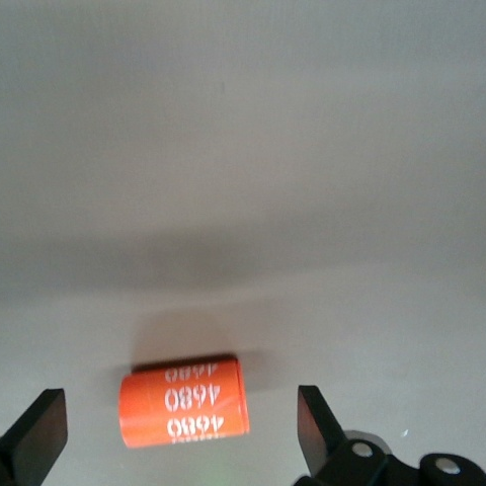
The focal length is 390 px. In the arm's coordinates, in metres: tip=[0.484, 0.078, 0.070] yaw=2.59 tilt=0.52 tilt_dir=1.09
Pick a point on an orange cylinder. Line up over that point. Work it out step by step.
Orange cylinder: at (184, 403)
Going straight down, the gripper lands at: (184, 276)
Error right in the image ≈ -0.003 m
Error up in the image ≈ -0.073 m
Image right, in the arm's axes = (cos(yaw), sin(yaw)) = (cos(2.59), sin(2.59)) = (-0.852, 0.524)
Image up, in the arm's axes = (-sin(yaw), cos(yaw)) = (-0.524, -0.852)
Move = error right · image right + error up · image up = -0.003 · (-0.852, 0.524) + (-0.073) · (-0.524, -0.852) = (0.041, 0.061) m
Target = tip + move = (0.484, 0.078) + (0.041, 0.061) = (0.525, 0.139) m
Length of the move = √(0.041² + 0.061²) = 0.073 m
Lined up before moving (within 0.02 m)? 0.073 ≥ 0.02, so no
